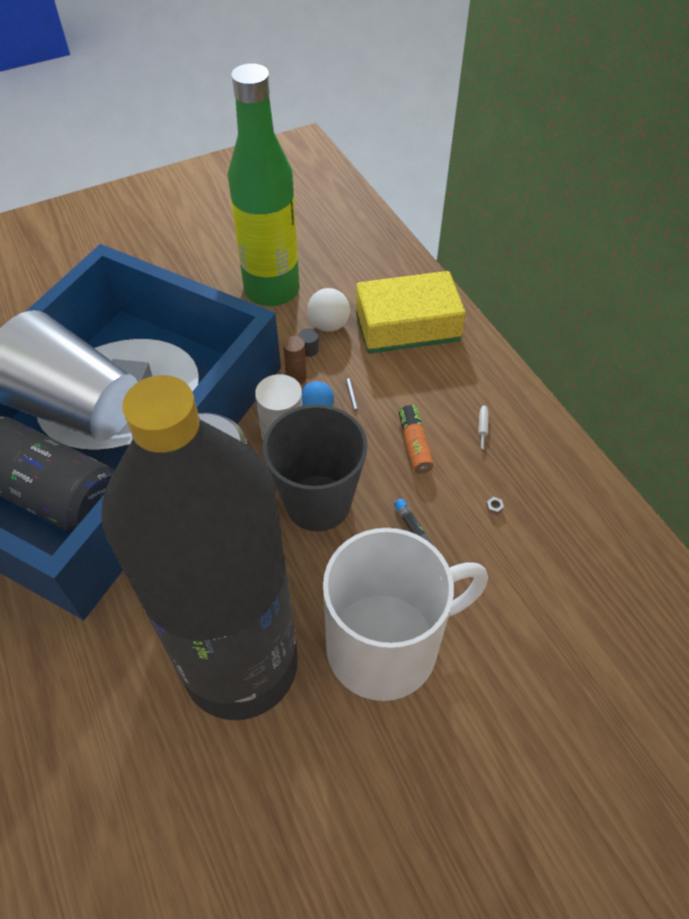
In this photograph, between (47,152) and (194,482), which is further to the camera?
(47,152)

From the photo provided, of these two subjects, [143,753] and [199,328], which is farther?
[199,328]

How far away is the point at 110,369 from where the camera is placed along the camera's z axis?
0.62 m

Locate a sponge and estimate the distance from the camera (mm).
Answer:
(409, 311), 734 mm

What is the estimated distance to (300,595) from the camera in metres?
0.61

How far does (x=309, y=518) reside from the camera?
2.019 ft

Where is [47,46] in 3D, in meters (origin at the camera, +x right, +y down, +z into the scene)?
(-1.070, -1.491, 2.730)

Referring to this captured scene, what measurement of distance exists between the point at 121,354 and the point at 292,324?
173 mm

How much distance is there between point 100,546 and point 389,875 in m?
0.31

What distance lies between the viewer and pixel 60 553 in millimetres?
544

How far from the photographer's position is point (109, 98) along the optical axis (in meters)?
2.62

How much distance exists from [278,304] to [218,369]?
17.7cm

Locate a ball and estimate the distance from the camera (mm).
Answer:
(328,310), 740 mm

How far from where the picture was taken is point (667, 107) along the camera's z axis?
762 mm

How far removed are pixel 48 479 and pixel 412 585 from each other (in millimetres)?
296

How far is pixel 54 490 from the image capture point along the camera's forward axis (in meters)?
0.59

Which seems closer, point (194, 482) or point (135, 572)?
point (194, 482)

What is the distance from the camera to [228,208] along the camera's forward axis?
2.914 feet

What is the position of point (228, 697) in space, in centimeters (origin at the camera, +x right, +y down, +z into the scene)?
(-7.8, 16.0, 50.7)
